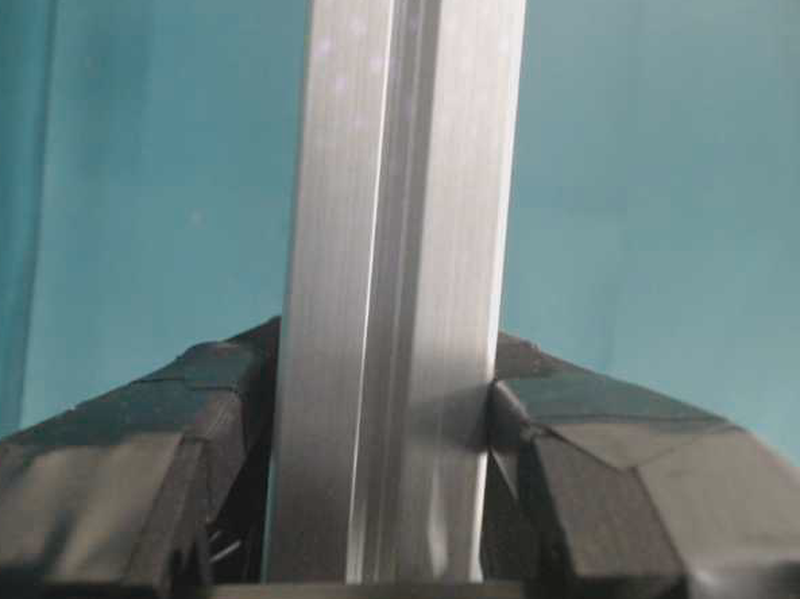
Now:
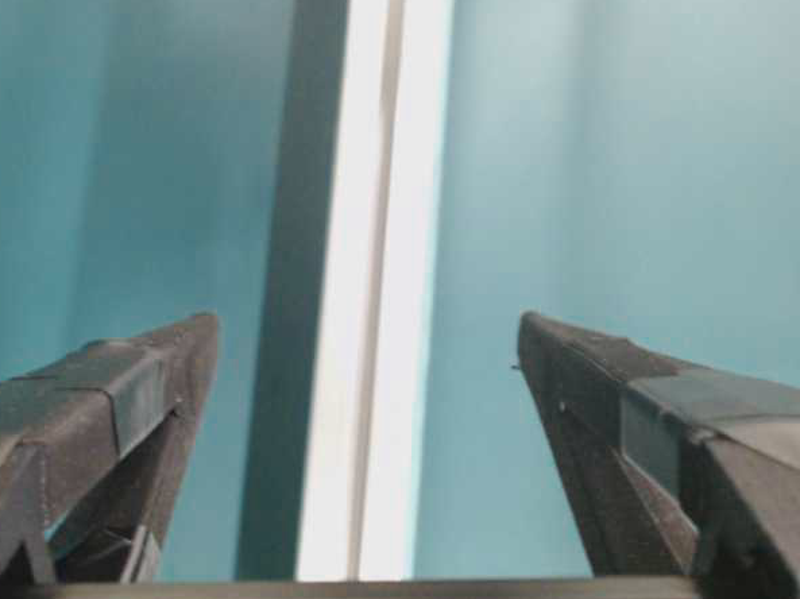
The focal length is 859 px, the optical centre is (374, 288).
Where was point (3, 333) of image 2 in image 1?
[115, 210]
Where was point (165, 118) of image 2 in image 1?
[213, 64]
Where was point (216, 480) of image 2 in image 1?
[251, 304]
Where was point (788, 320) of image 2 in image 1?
[624, 212]
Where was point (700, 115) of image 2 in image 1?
[583, 65]
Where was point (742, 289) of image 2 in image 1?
[596, 190]
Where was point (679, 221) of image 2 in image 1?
[558, 143]
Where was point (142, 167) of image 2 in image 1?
[198, 99]
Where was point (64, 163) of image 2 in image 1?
[146, 96]
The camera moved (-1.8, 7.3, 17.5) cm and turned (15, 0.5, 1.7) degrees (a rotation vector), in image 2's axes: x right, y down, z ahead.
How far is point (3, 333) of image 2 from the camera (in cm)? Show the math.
Match in image 1: (115, 210)
Lens distortion: small
Corrected for the turn = (115, 210) rotated by (-15, -0.5, -1.7) degrees = (105, 445)
Shift in y = 445 - 333 = 112 px
Pixels from centre = 445 - 288 = 157 px
Depth = (focal length * move down - pixels from centre * move ahead) / shift = (859 * 7.3 - 157 * 17.5) / 112 = (6270.7 - 2747.5) / 112 = 3523.2 / 112 = 31.5 cm
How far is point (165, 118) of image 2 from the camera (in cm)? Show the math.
Match in image 1: (213, 64)
Lens distortion: small
Corrected for the turn = (213, 64) rotated by (-15, -0.5, -1.7) degrees = (207, 298)
Shift in y = 298 - 118 = 180 px
Pixels from centre = 298 - 288 = 10 px
Depth = (focal length * move down - pixels from centre * move ahead) / shift = (859 * 7.3 - 10 * 17.5) / 180 = (6270.7 - 175) / 180 = 6095.7 / 180 = 33.9 cm
